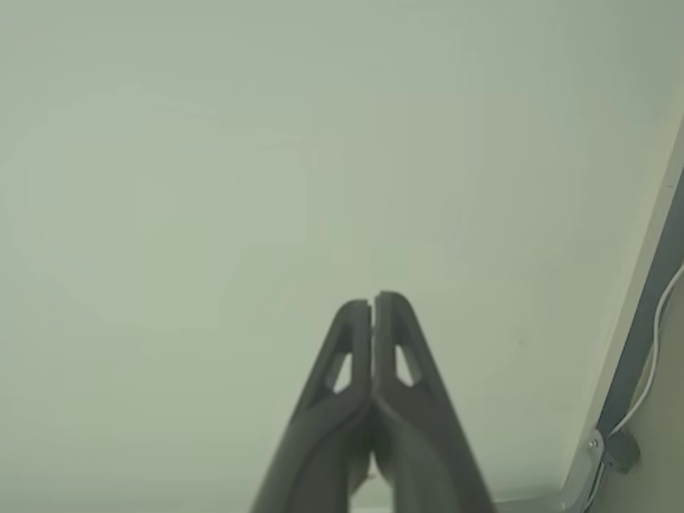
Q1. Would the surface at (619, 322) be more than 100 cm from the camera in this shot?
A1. nope

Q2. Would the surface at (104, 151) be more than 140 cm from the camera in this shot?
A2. nope

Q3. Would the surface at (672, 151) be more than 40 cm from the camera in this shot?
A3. yep

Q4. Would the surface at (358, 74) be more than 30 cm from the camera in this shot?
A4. yep

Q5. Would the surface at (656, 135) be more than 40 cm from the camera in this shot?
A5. yep

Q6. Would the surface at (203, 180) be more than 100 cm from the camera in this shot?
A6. nope

